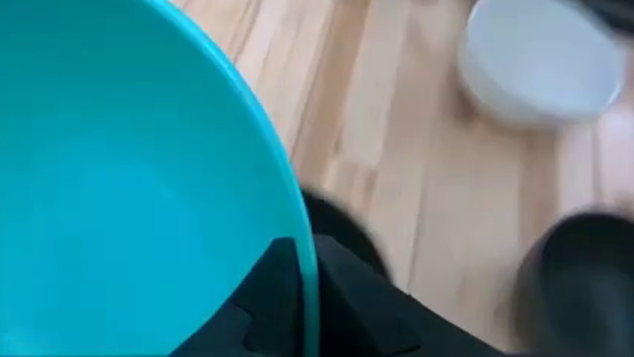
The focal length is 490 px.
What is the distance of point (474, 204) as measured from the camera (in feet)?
1.543

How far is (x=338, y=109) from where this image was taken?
48.0cm

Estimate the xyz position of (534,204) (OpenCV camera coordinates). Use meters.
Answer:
(0.203, 0.025, 0.489)

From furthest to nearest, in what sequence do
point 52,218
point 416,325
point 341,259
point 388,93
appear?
point 388,93 → point 52,218 → point 341,259 → point 416,325

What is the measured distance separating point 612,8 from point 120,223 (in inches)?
27.12

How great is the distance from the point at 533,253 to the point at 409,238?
0.315ft

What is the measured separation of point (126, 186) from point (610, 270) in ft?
1.376

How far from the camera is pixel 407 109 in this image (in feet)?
1.647

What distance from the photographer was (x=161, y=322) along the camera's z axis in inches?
5.66

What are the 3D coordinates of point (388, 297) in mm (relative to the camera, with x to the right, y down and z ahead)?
(11, 18, 77)

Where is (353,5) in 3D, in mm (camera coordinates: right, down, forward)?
(39, -193, 552)

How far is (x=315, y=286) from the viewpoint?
0.090 meters

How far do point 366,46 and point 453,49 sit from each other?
0.330 ft

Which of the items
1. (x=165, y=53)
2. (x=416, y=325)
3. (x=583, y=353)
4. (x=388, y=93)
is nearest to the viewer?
(x=416, y=325)

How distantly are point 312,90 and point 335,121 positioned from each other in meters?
0.041

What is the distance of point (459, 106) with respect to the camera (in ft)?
1.710

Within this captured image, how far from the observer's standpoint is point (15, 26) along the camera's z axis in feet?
0.360

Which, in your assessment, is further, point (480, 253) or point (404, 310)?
point (480, 253)

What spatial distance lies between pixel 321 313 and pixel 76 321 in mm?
97

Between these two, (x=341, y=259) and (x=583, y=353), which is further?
(x=583, y=353)

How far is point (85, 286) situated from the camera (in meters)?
0.145

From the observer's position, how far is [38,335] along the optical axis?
5.63 inches
